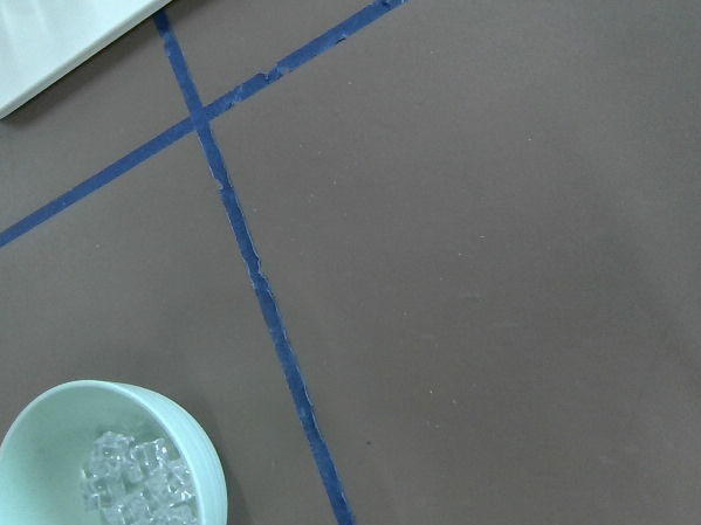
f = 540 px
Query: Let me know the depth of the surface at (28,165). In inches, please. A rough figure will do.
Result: Roughly 15 inches from the viewpoint.
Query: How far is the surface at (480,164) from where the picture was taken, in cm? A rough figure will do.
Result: Roughly 28 centimetres from the viewpoint.
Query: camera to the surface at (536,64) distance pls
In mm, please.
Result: I'd estimate 270 millimetres.
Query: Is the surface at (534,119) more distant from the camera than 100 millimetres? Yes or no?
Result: yes
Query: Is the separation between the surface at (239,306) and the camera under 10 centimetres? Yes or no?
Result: no
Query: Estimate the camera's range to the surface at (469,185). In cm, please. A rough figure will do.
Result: Approximately 28 centimetres.
